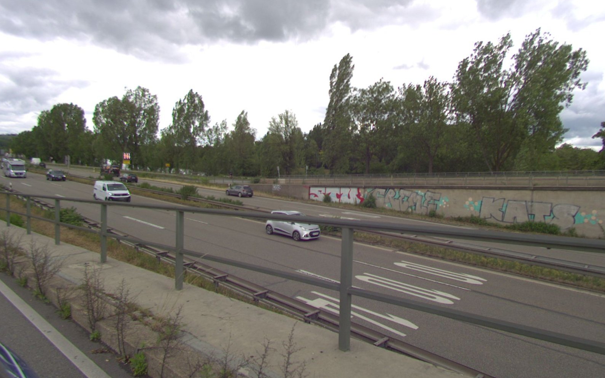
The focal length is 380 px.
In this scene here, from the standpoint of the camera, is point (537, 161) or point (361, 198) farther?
point (537, 161)

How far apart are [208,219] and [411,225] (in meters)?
16.1

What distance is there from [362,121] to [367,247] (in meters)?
29.2

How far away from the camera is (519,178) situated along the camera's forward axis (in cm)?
3546

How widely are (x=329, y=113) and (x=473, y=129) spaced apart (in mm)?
21963

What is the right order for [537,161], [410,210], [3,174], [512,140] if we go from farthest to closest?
[3,174], [537,161], [512,140], [410,210]

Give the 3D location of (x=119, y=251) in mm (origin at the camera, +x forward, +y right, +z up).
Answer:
(17207, -8074, -2700)

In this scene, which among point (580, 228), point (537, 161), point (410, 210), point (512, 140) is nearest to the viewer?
point (580, 228)

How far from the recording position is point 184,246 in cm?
1969

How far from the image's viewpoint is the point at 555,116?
39.6 m

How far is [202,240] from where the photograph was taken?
21381 mm

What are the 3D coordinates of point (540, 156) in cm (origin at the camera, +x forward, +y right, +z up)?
(4540, 2929, 381)

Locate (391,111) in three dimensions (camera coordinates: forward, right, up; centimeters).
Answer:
(4853, 1158, 973)

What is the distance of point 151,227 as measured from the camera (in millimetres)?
24606

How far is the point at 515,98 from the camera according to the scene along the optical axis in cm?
4507

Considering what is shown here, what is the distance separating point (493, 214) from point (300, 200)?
22533 millimetres

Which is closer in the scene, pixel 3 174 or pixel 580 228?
pixel 580 228

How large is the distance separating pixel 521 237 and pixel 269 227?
18448 mm

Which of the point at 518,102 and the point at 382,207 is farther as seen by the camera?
the point at 518,102

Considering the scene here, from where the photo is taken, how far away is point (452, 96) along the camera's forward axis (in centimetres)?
4137

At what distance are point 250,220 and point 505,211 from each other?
20863mm

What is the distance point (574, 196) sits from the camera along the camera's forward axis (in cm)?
2729

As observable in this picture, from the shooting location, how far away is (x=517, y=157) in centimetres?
3924
